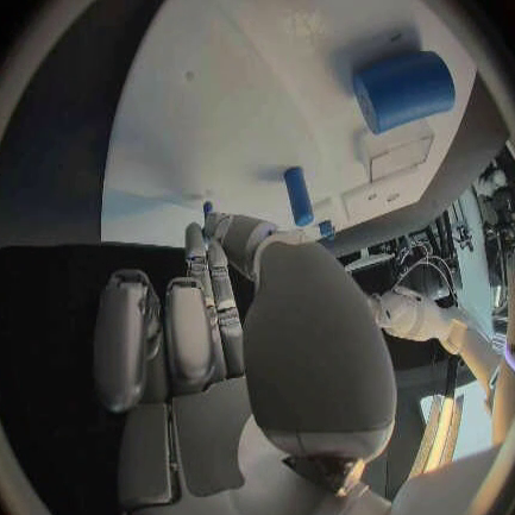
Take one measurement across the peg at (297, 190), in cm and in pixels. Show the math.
Actual size ≈ 4.2 cm
Edges: (291, 166), (306, 225)
Apparent size = √((306 − 291)² + (225 − 166)²) = 61 px
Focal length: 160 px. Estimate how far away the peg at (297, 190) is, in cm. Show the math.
Distance from the camera = focal length × actual size / apparent size = 160 × 4.2 / 61 = 11.0 cm
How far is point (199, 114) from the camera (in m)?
0.065
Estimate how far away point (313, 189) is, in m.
0.164
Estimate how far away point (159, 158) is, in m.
0.082
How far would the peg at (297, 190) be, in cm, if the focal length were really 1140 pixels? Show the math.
Distance from the camera = focal length × actual size / apparent size = 1140 × 4.2 / 61 = 78.5 cm
